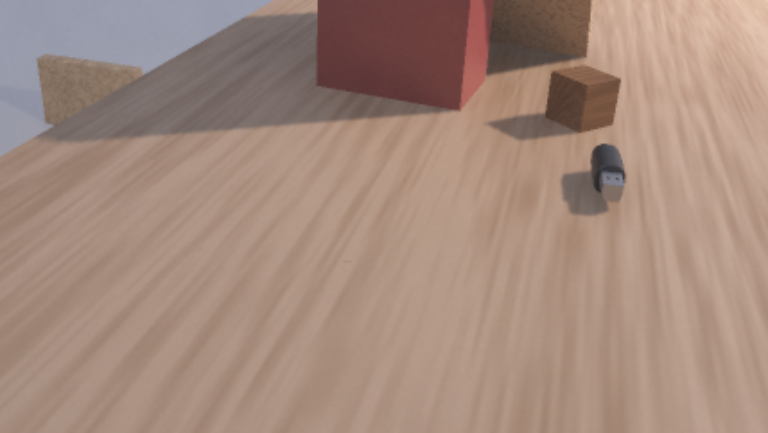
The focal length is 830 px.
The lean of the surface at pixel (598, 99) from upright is 0 deg.
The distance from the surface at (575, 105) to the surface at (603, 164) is 70 millimetres.
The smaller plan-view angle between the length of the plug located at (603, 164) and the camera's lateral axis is 81 deg.
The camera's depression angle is 27 deg.
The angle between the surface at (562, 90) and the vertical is 0 deg.
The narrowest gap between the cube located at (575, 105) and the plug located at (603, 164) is 43 millimetres.
